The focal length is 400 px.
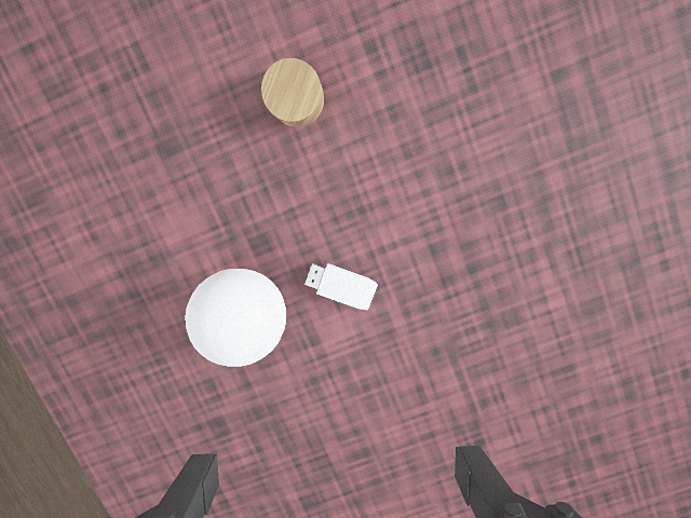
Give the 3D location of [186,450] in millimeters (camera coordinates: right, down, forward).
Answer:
(-113, 136, 283)

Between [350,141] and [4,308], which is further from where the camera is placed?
[4,308]

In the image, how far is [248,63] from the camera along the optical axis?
0.235m

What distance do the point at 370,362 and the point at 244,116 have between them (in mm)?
176

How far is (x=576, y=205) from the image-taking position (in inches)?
9.71

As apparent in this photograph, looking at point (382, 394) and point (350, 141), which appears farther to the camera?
point (382, 394)

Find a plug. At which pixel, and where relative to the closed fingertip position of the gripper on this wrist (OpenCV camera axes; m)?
(341, 285), offset (0.001, -0.061, 0.101)

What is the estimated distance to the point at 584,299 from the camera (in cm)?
25.8

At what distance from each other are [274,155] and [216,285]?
0.087m

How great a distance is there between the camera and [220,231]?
0.254m

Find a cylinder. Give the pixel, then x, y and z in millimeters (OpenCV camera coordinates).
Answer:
[293, 92], at (-28, -91, 217)

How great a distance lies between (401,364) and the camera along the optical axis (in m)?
0.268

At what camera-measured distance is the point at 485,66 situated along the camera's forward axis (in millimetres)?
233

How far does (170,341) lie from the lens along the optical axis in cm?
26.8

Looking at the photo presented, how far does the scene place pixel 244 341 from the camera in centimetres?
21.0

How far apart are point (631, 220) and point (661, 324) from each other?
73 millimetres

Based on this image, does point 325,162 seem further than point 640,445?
No

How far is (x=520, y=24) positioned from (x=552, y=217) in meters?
0.114

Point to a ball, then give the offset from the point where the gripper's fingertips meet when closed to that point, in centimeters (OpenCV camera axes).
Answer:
(235, 317), offset (-5.4, -4.7, 5.8)

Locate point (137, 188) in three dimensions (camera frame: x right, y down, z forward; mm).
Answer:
(-130, -44, 250)
